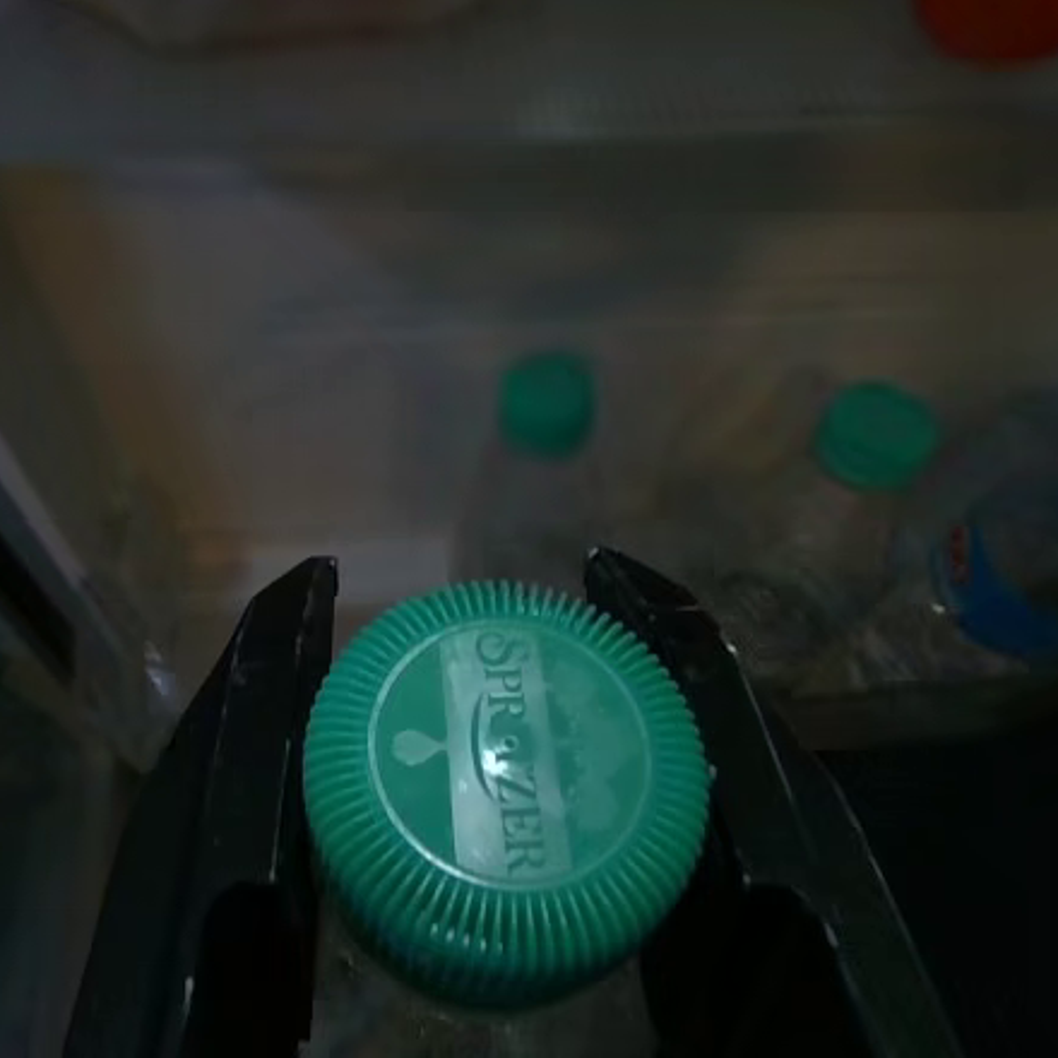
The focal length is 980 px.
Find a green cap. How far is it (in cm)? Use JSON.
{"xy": [506, 763], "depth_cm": 6.9}
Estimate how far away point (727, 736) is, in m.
0.078
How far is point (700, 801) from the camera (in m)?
0.071
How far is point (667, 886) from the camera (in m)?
0.067
